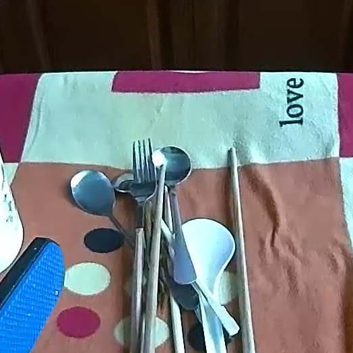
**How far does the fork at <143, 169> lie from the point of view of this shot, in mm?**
400 mm

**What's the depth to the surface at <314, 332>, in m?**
0.287 m

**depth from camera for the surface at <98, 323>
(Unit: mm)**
311 mm

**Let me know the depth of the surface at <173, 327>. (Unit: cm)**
30.2 cm

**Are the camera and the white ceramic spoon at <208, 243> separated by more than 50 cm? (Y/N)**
N

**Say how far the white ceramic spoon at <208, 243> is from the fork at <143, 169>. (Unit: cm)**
10.1 cm

